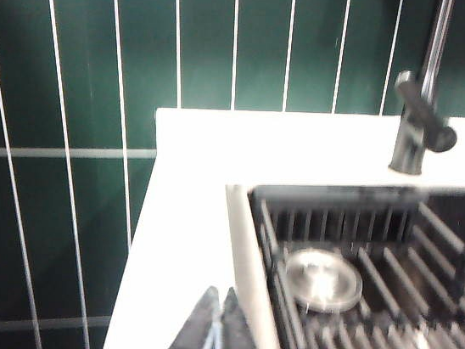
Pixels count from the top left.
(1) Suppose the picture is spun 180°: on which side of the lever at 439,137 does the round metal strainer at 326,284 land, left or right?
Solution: right
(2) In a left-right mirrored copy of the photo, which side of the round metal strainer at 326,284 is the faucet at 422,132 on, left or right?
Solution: left
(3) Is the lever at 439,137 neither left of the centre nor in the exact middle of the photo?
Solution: yes
